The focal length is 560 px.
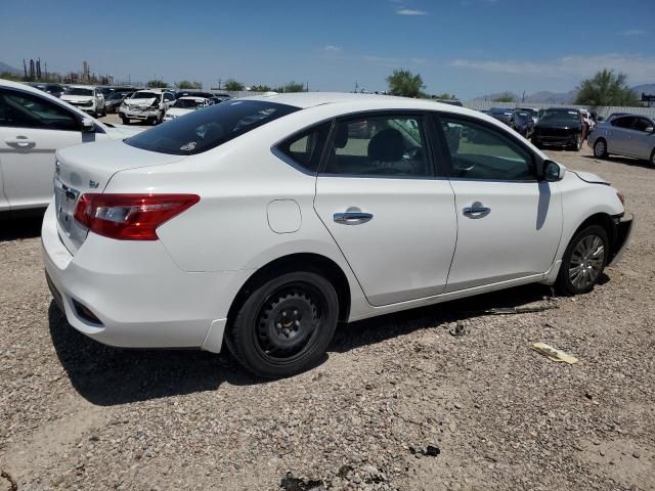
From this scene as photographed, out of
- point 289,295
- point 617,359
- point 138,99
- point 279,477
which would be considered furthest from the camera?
point 138,99

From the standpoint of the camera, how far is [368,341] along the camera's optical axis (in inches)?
160

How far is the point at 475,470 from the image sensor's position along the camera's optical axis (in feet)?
9.06

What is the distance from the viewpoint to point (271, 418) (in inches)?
120

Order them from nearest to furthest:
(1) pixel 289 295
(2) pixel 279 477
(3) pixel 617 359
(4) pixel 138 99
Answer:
(2) pixel 279 477 → (1) pixel 289 295 → (3) pixel 617 359 → (4) pixel 138 99

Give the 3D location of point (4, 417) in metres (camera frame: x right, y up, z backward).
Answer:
(-1.68, -0.90, -2.92)

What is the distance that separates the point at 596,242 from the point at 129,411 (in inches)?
162

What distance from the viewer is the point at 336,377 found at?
11.5 ft

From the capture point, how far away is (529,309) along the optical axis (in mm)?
4801

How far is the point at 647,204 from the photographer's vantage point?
1065 centimetres

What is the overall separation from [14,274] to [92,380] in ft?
7.28

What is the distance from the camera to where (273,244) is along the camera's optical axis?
3.06m

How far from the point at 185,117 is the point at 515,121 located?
27.1m

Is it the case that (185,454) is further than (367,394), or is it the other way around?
(367,394)

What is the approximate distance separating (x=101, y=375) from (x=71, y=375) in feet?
0.58

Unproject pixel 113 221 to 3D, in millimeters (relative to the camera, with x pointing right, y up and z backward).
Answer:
(-1063, 119, -2783)

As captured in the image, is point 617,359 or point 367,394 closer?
point 367,394

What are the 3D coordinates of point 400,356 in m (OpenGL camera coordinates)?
(0.50, -0.76, -3.86)

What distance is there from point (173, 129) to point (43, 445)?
206 centimetres

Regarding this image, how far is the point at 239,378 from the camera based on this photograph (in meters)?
3.43

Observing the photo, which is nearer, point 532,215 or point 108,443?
point 108,443

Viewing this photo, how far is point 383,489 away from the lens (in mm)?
2582

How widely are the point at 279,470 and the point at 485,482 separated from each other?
0.98 metres
